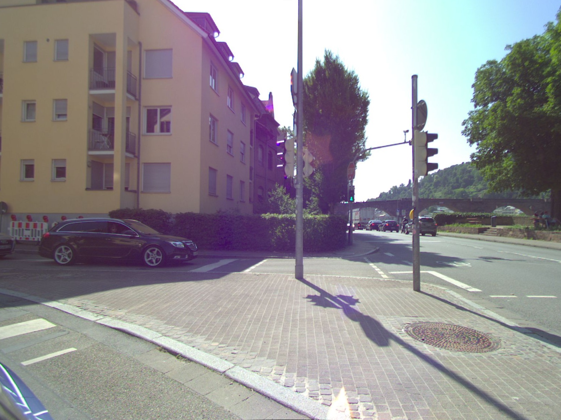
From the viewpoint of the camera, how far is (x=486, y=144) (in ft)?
91.0

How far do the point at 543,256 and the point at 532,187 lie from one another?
60.1 feet

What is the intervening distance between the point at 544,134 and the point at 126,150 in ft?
96.8

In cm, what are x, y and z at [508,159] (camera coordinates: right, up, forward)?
(2211, 476, 3327)

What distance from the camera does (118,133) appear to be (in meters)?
16.3

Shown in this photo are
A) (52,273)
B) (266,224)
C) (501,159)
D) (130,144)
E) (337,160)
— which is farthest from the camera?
(501,159)

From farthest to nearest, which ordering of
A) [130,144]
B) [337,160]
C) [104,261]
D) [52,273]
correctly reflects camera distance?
[337,160] > [130,144] > [104,261] > [52,273]

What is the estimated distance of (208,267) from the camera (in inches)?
427

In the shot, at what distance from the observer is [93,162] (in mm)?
17085

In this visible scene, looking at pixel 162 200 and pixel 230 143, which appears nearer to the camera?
pixel 162 200

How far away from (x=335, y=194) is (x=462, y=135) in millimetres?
19441

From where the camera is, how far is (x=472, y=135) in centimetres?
3072

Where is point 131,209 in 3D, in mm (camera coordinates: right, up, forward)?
(-7198, 4, 17150)

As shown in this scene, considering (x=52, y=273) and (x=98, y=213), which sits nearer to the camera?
(x=52, y=273)

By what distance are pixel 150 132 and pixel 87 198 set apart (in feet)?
20.2

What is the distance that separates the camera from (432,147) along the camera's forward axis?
6.48m

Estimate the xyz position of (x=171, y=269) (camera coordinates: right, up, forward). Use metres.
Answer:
(-3.18, -1.69, 10.37)

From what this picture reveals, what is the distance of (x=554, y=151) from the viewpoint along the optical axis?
2743 centimetres

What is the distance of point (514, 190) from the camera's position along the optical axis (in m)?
32.6

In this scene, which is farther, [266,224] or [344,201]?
[344,201]

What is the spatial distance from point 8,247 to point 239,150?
15.0 m

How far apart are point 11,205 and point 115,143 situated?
19.5ft

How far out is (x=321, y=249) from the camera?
15277 millimetres
